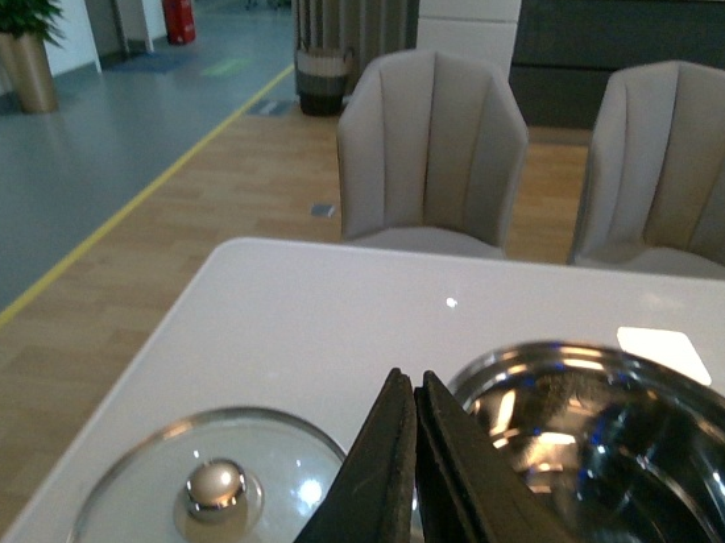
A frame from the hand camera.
Of the surface at <125, 506> and the surface at <168, 340>, the one sitting further away is the surface at <168, 340>.
Of the surface at <376, 371> and the surface at <699, 260>, the one sitting further away is the surface at <699, 260>.
Of the surface at <396, 522> and the surface at <636, 456>, the one sitting further away is the surface at <636, 456>.
The camera is separated from the surface at <484, 92> by 132.8 cm.
The estimated distance from the surface at <168, 340> to the surface at <396, 522> is 63.4 cm.
